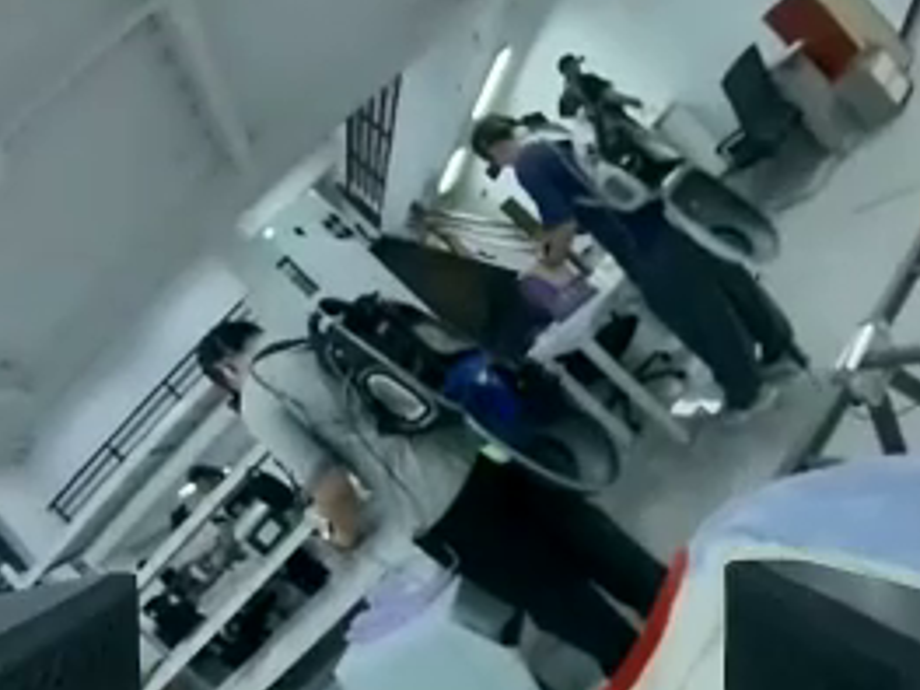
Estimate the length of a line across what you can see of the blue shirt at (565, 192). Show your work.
True size ≈ 62.2 cm
Endpoints: (516, 164), (655, 244)
Size in the image = √((655 - 516)² + (244 - 164)²) = 160 px
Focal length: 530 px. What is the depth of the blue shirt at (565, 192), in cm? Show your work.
Distance from the camera = focal length · true size / size in the image = 530 · 62.2 / 160 = 206.0 cm
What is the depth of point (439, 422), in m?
1.250
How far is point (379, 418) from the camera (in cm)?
128.0
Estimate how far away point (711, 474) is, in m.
1.984
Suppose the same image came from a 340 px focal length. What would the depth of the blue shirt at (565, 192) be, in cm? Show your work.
Distance from the camera = focal length · true size / size in the image = 340 · 62.2 / 160 = 132.2 cm
